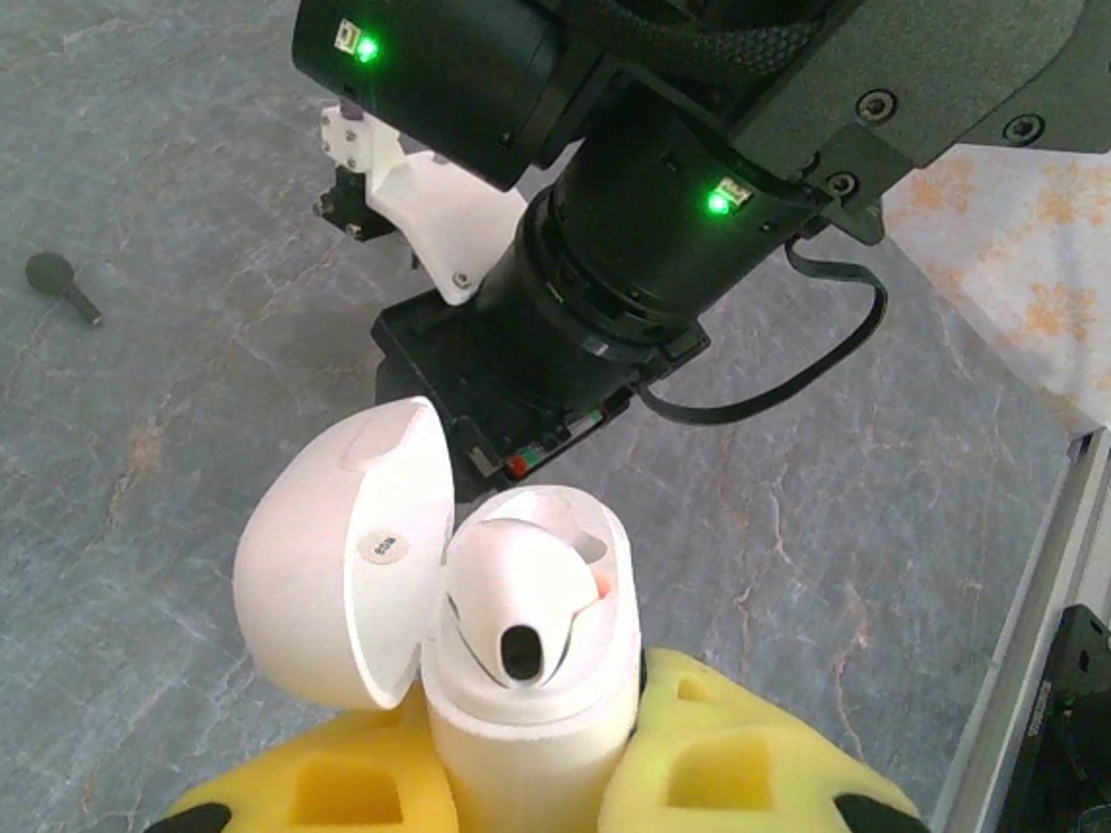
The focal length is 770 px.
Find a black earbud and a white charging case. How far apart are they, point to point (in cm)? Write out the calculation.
Black earbud: at (61, 286), depth ≈ 29.4 cm
White charging case: at (529, 707), depth ≈ 6.4 cm
Difference in the image plane ≈ 19.6 cm
Depth difference = 29.4 - 6.4 = 23.0 cm
Total distance = √(difference in the image plane² + depth difference²) = √(19.6² + 23.0²) = 30.2 cm
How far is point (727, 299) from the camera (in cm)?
48.3
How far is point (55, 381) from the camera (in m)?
0.282
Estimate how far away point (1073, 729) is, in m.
0.423
